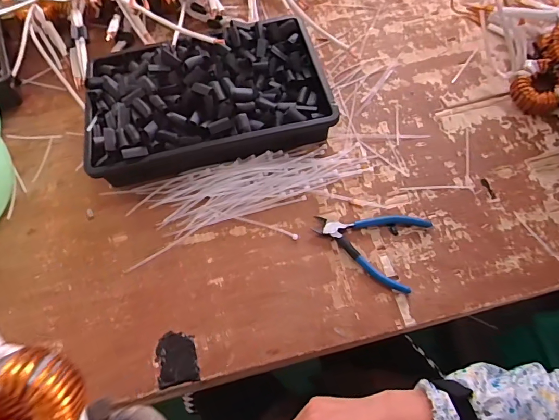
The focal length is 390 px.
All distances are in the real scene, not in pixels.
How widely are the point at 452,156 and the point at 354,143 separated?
5.69 inches

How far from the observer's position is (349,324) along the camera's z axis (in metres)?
0.471

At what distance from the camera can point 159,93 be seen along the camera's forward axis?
0.566 meters

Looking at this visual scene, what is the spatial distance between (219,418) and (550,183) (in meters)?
0.573

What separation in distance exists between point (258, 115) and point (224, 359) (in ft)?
1.092

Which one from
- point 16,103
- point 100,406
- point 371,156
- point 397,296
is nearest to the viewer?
point 100,406

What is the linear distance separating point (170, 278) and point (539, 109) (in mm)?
593

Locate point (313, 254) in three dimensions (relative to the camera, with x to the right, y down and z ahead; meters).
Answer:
(0.045, 0.059, 0.520)

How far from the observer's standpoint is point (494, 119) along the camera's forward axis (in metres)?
0.602

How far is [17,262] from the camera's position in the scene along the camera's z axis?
54.4cm

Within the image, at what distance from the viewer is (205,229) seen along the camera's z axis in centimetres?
55.0

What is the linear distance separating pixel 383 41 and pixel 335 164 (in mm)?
275

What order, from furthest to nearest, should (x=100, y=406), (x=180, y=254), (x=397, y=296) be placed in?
(x=180, y=254)
(x=397, y=296)
(x=100, y=406)

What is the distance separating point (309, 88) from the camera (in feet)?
1.998

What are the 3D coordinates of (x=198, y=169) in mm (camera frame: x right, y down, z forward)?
(-122, -61, 589)

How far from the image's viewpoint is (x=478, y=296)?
477 mm

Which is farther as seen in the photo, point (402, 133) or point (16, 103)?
point (16, 103)

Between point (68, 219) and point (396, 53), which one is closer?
point (68, 219)

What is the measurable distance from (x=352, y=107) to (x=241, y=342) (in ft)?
1.325

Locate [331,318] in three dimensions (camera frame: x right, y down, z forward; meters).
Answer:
(0.063, 0.132, 0.476)

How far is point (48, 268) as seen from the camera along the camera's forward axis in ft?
1.758

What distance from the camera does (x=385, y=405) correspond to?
1.182 feet
